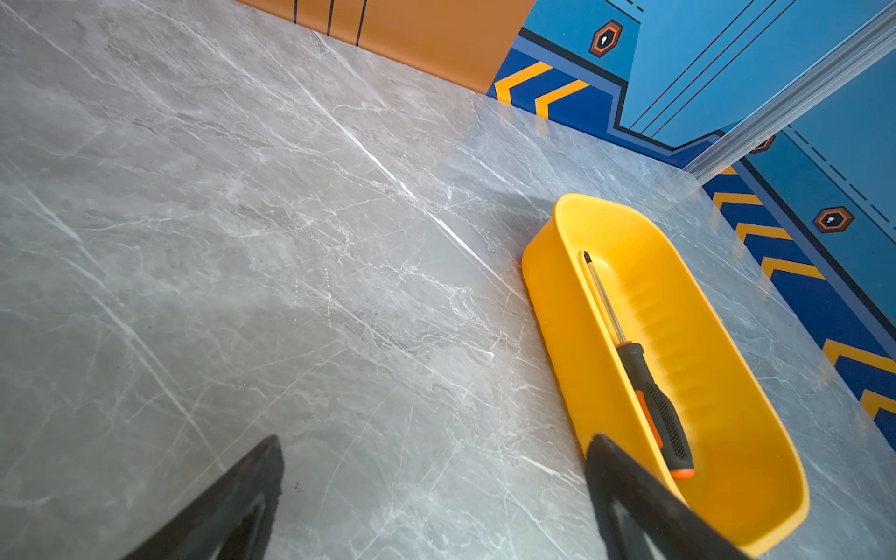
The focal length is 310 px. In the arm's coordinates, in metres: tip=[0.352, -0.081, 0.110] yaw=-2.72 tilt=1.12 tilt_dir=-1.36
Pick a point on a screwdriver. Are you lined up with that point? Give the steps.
Screwdriver: pixel (658, 407)
Going straight down, the gripper lands at: (364, 480)
Error right in the picture ≈ 0.232 m
Error up in the picture ≈ 0.050 m
Picture right, in the arm's axes = (cos(yaw), sin(yaw)) = (cos(-2.72), sin(-2.72)) = (-0.912, -0.409)
Picture up, in the arm's axes = (-sin(yaw), cos(yaw)) = (0.409, -0.912)
Move = error right * picture right + error up * picture up = 0.232 * (-0.912, -0.409) + 0.050 * (0.409, -0.912) = (-0.191, -0.140) m
New position = tip + move = (0.352, -0.081) + (-0.191, -0.140) = (0.161, -0.221) m
Length of the move = sqrt((-0.191)^2 + (-0.140)^2) = 0.237 m
Lined up (within 0.02 m)? 0.237 >= 0.02, so no
